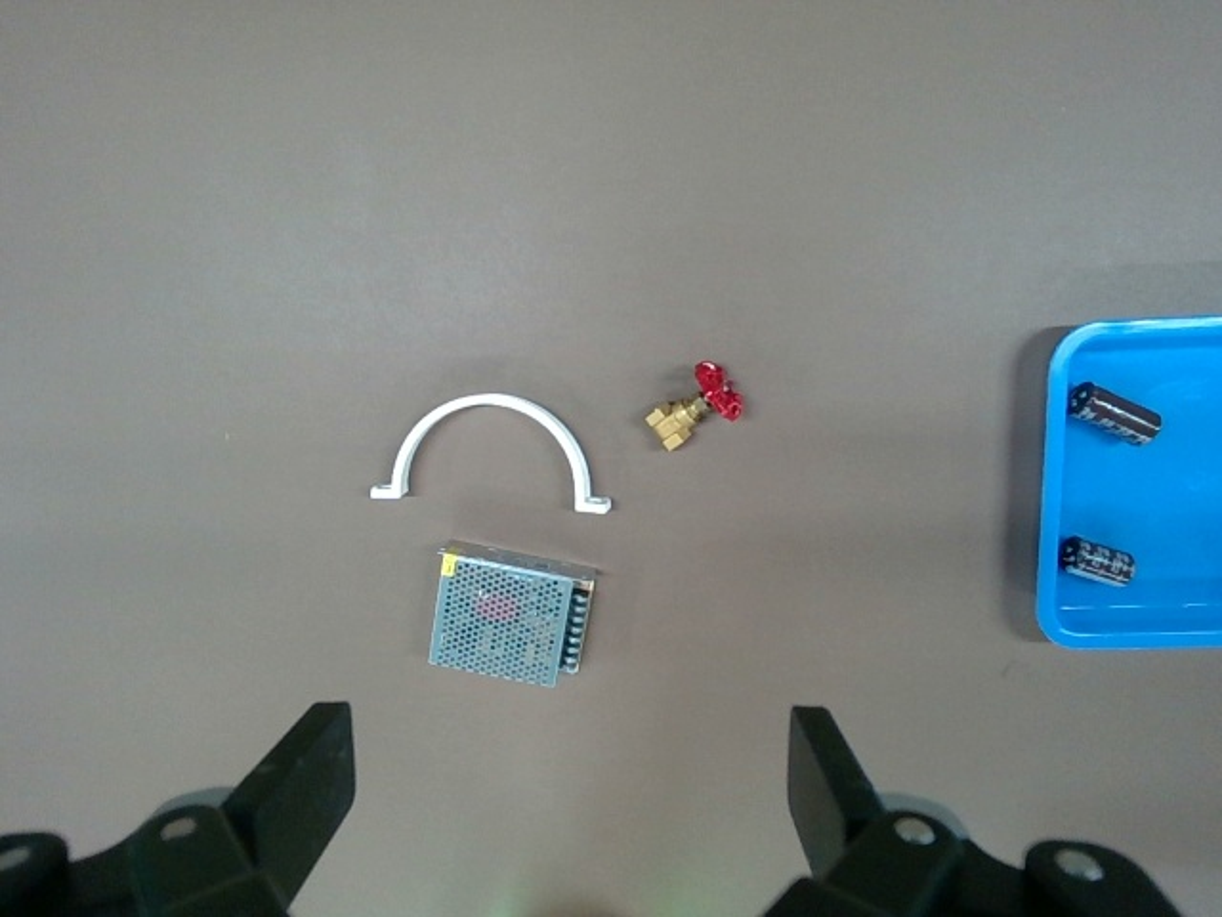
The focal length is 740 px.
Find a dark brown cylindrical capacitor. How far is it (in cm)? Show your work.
Pixel: (1096, 405)
Opposite edges: (1070, 394), (1155, 432)
Apparent span = sqrt((1155 - 1070)^2 + (432 - 394)^2) = 93 px
Actual span ≈ 6.9 cm
Depth = focal length * actual span / apparent span = 740 * 6.9 / 93 = 54.9 cm
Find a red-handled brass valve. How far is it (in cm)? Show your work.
Pixel: (673, 419)
Opposite edges: (658, 434), (730, 382)
Apparent span = sqrt((730 - 658)^2 + (434 - 382)^2) = 89 px
Actual span ≈ 7.1 cm
Depth = focal length * actual span / apparent span = 740 * 7.1 / 89 = 59.0 cm
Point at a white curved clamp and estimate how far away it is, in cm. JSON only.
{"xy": [388, 491], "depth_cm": 61.2}
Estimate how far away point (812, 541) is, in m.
0.625
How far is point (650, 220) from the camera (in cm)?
58.9
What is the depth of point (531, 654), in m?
0.625
